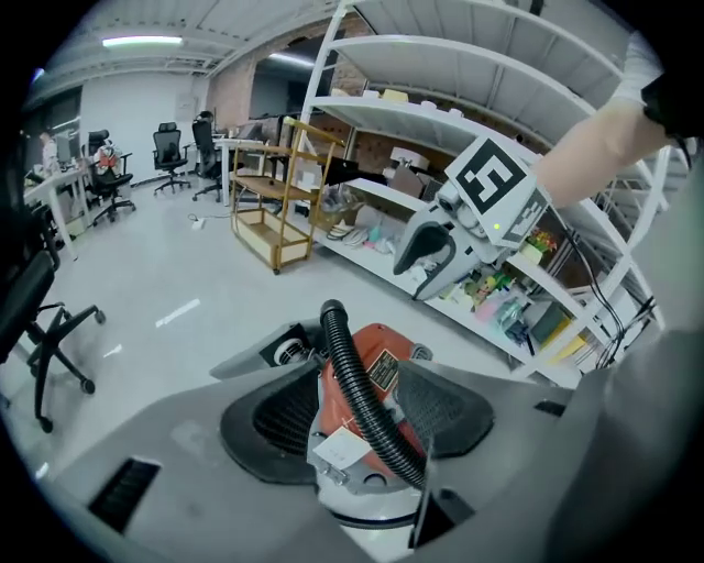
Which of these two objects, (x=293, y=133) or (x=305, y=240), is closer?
(x=305, y=240)

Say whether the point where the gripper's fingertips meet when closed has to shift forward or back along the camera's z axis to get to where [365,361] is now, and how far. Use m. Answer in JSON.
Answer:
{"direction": "forward", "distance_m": 0.127}

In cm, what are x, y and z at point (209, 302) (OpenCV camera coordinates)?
(-71.7, 10.7, 65.2)

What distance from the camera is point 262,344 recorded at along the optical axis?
0.813ft

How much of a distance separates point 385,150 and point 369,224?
0.673 meters

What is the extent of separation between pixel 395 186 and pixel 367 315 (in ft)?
2.260

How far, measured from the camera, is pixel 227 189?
1.464m

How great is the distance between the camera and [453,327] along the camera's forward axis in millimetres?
1007

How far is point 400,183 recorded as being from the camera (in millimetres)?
729

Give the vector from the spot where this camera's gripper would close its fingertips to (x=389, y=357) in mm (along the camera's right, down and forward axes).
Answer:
(46, 71, 141)

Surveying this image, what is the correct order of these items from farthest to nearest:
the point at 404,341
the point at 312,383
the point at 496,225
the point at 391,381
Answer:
1. the point at 404,341
2. the point at 391,381
3. the point at 496,225
4. the point at 312,383

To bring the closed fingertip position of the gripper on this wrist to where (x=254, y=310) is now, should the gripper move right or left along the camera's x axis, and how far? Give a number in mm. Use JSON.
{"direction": "left", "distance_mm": 493}

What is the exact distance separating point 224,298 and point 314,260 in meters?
0.628

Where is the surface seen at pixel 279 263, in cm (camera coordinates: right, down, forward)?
(-44.6, -10.3, 91.5)

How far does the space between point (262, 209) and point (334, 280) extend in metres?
0.925

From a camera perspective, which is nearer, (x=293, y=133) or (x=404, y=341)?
(x=404, y=341)

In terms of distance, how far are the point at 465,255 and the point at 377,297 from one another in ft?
2.916

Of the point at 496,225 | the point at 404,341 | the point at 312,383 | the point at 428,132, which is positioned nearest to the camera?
the point at 312,383

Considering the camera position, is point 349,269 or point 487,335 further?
point 349,269

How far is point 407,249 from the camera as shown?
8.64 inches

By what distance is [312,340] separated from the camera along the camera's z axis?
0.285 meters

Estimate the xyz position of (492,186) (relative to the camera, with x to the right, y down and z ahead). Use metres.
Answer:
(0.111, -0.077, 0.102)

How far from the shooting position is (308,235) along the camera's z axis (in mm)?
1066

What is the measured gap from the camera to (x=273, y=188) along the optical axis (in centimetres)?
86.9

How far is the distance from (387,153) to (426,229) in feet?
4.664

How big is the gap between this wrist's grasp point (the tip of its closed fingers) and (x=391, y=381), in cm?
15.1

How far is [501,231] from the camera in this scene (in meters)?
0.105
